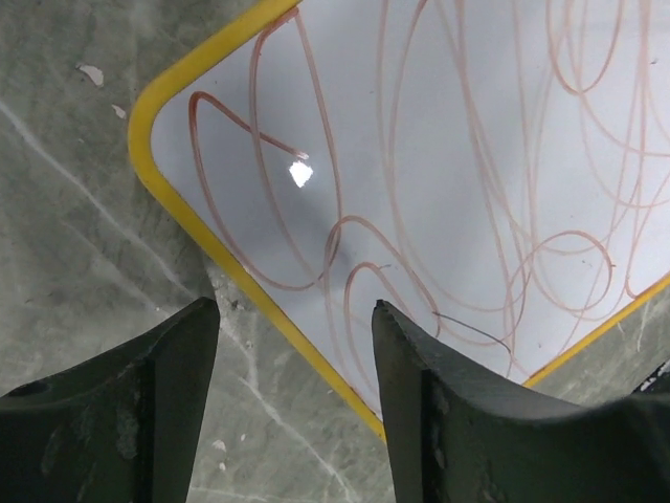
Identify the one closer to the camera: the point at 297,256 or the point at 288,99. The point at 288,99.
Identify the one closer to the camera: the point at 194,140 or the point at 578,436. The point at 578,436.
Identify the one closer to the camera: the point at 90,276 or the point at 521,222. The point at 90,276.
